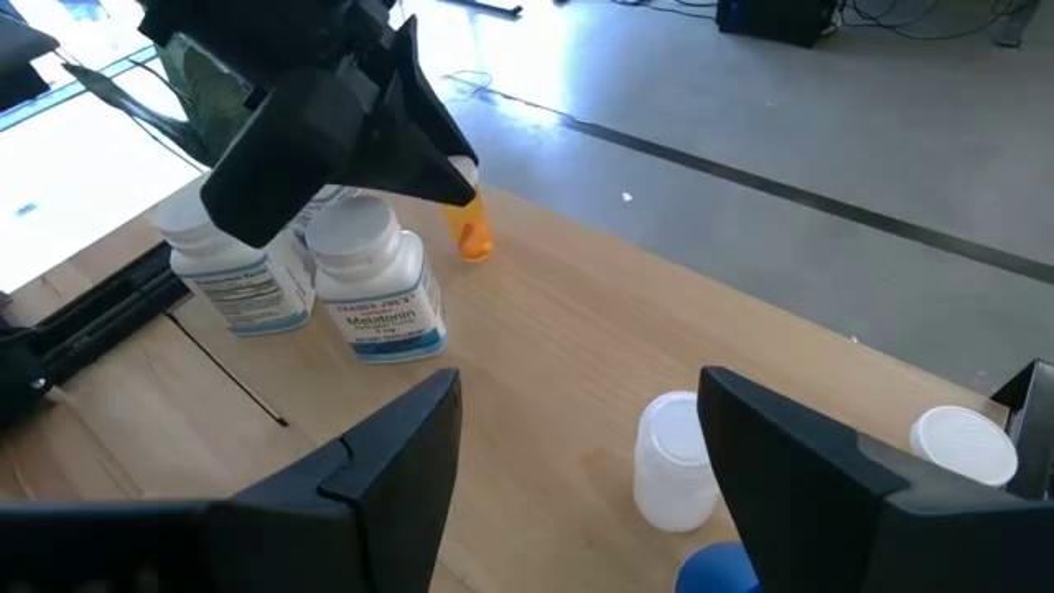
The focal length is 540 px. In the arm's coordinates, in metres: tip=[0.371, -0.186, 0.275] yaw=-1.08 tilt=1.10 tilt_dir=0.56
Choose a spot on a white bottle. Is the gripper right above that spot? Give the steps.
White bottle: at (676, 466)
Where the gripper would land: (615, 575)
Offset right in the image ≈ 0.023 m
Offset up in the image ≈ 0.016 m
Image right, in the arm's axes = (cos(yaw), sin(yaw)) = (cos(-1.08), sin(-1.08)) = (0.471, -0.882)
Image up, in the arm's axes = (-sin(yaw), cos(yaw)) = (0.882, 0.471)
Move = offset right · image right + offset up · image up = 0.023 · (0.471, -0.882) + 0.016 · (0.882, 0.471) = (0.025, -0.013) m
Goal = tip + move = (0.371, -0.186) + (0.025, -0.013) = (0.396, -0.199) m
Length of the move = √(0.025² + (-0.013)²) = 0.028 m
Lined up (within 0.02 m)? 0.028 ≥ 0.02, so no
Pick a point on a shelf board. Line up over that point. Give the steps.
Shelf board: at (478, 346)
Where the gripper would land: (615, 575)
Offset right in the image ≈ -0.061 m
Offset up in the image ≈ 0.112 m
Image right, in the arm's axes = (cos(yaw), sin(yaw)) = (cos(-1.08), sin(-1.08)) = (0.471, -0.882)
Image up, in the arm's axes = (-sin(yaw), cos(yaw)) = (0.882, 0.471)
Move = offset right · image right + offset up · image up = -0.061 · (0.471, -0.882) + 0.112 · (0.882, 0.471) = (0.070, 0.107) m
Goal = tip + move = (0.371, -0.186) + (0.070, 0.107) = (0.441, -0.079) m
Length of the move = √(0.070² + 0.107²) = 0.128 m
Already lined up (within 0.02 m)? 0.128 ≥ 0.02, so no
